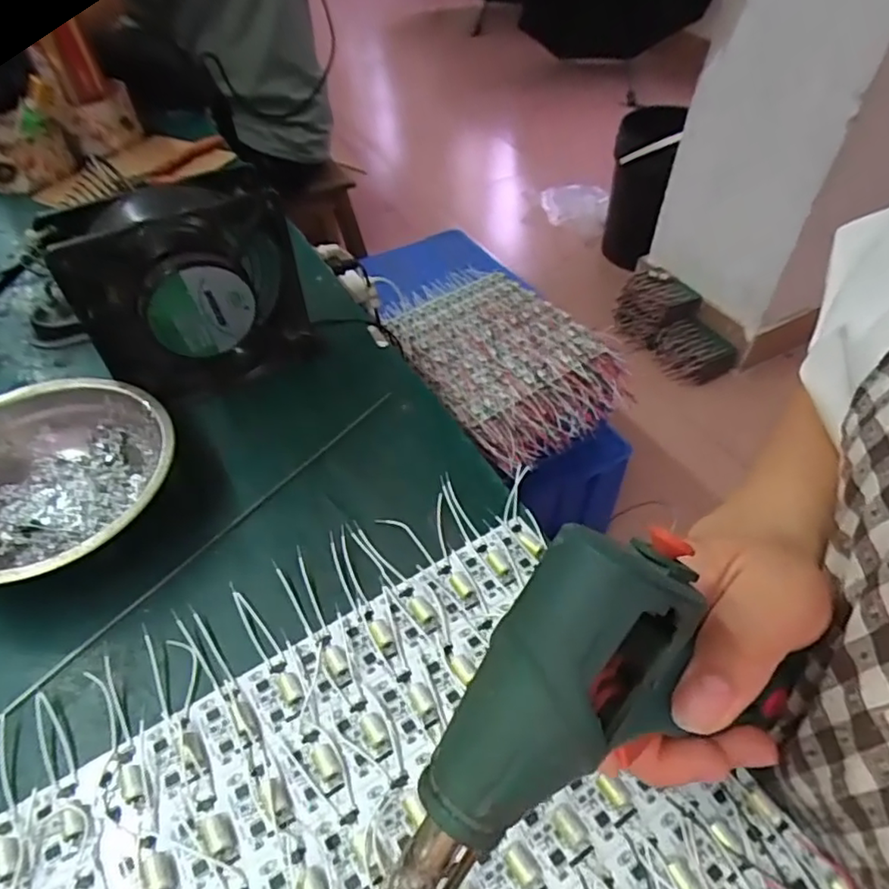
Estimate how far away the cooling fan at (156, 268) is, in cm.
35.4
